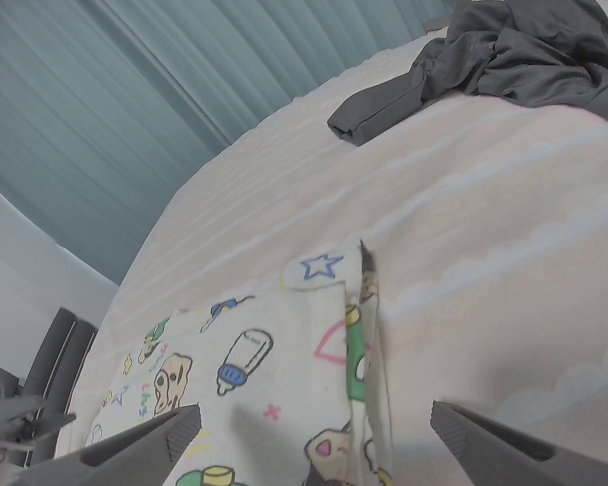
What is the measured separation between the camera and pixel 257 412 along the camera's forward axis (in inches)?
3.61

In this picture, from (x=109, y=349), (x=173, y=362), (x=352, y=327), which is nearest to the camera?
(x=352, y=327)

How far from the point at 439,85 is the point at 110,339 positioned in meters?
0.74

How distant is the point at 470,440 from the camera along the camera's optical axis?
0.168 ft

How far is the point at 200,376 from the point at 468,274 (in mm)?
162

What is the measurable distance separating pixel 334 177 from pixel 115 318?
589mm

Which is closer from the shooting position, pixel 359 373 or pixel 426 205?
pixel 359 373

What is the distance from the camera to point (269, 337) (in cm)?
11.4

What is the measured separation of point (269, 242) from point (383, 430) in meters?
0.22

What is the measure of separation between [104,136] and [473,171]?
1839 mm

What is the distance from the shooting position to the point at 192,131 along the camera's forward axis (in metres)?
1.32

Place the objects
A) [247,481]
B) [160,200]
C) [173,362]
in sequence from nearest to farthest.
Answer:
[247,481], [173,362], [160,200]

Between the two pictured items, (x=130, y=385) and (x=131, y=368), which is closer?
(x=130, y=385)

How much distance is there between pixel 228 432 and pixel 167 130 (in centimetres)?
162.0

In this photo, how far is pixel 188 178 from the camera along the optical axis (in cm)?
148.8

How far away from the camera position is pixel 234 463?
2.99 inches

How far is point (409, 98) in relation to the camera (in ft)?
0.90

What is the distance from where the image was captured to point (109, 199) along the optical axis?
1.48 meters

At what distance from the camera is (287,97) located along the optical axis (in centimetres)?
127.6

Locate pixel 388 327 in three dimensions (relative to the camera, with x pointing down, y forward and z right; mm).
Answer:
(47, 127, 48)

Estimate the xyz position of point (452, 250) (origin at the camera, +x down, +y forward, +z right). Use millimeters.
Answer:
(2, 137, 92)

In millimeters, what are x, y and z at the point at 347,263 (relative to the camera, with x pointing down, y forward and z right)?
(12, 149, 27)

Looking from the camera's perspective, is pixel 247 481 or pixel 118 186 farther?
pixel 118 186
